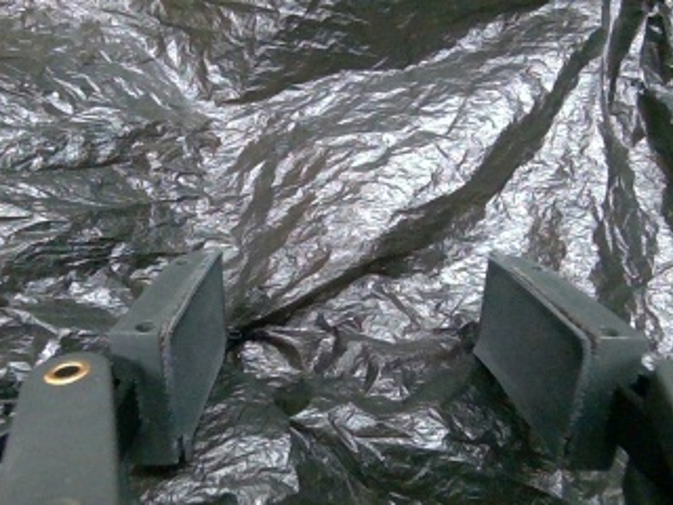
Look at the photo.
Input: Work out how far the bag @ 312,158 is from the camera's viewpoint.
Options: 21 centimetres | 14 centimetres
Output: 14 centimetres
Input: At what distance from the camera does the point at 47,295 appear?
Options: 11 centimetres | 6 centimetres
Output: 11 centimetres
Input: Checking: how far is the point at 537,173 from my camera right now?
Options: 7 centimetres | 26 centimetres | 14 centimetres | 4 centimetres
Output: 14 centimetres
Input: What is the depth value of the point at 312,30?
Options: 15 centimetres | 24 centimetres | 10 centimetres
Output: 15 centimetres
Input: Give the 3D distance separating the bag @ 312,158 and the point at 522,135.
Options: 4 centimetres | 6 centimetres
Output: 6 centimetres
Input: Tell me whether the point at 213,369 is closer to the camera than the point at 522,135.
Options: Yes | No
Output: Yes
